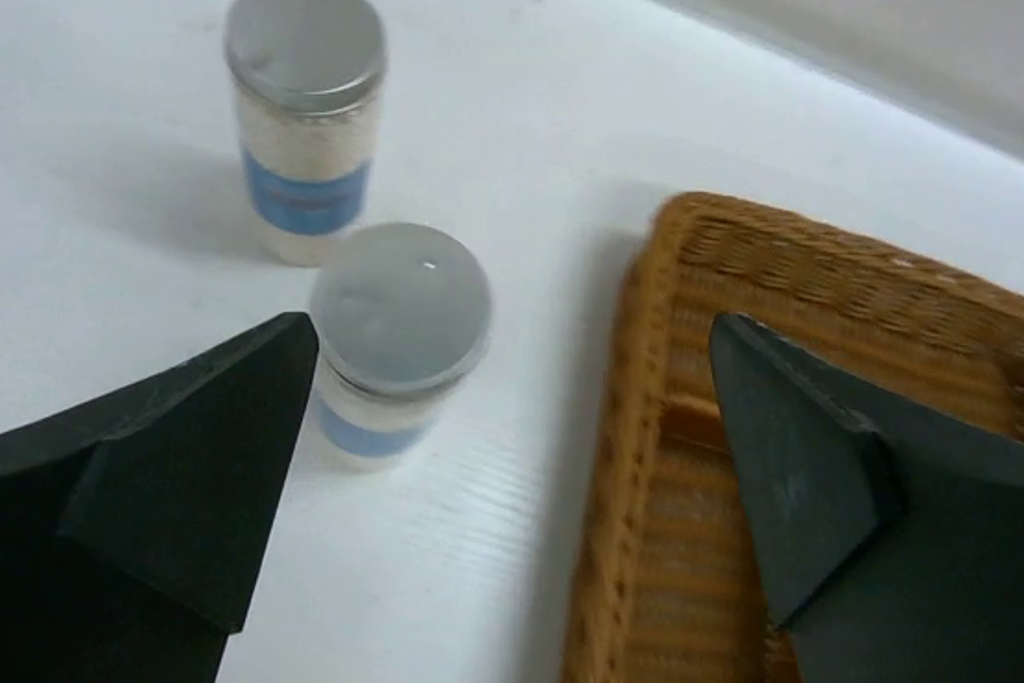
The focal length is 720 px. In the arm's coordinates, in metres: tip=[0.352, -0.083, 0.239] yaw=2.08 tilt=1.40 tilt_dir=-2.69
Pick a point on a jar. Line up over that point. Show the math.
Jar: pixel (307, 41)
Spot straight below the gripper: (383, 508)
Offset right in the picture ≈ -0.059 m
Offset up in the picture ≈ 0.136 m
Picture right, in the arm's axes = (cos(yaw), sin(yaw)) = (cos(2.08), sin(2.08)) = (-0.487, 0.873)
Picture up, in the arm's axes = (-sin(yaw), cos(yaw)) = (-0.873, -0.487)
Move = offset right × picture right + offset up × picture up = -0.059 × (-0.487, 0.873) + 0.136 × (-0.873, -0.487) = (-0.090, -0.118) m
New position = tip + move = (0.352, -0.083) + (-0.090, -0.118) = (0.262, -0.201) m
Length of the move = √((-0.090)² + (-0.118)²) = 0.148 m
Already lined up (within 0.02 m)? 0.148 ≥ 0.02, so no
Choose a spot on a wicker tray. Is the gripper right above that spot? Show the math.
Wicker tray: pixel (666, 599)
Spot straight below the gripper: (383, 508)
Offset right in the picture ≈ 0.140 m
Offset up in the picture ≈ -0.037 m
Picture right, in the arm's axes = (cos(yaw), sin(yaw)) = (cos(2.08), sin(2.08)) = (-0.487, 0.873)
Picture up, in the arm's axes = (-sin(yaw), cos(yaw)) = (-0.873, -0.487)
Move = offset right × picture right + offset up × picture up = 0.140 × (-0.487, 0.873) + (-0.037) × (-0.873, -0.487) = (-0.036, 0.140) m
New position = tip + move = (0.352, -0.083) + (-0.036, 0.140) = (0.316, 0.057) m
Length of the move = √((-0.036)² + 0.140²) = 0.145 m
Lined up (within 0.02 m)? 0.145 ≥ 0.02, so no
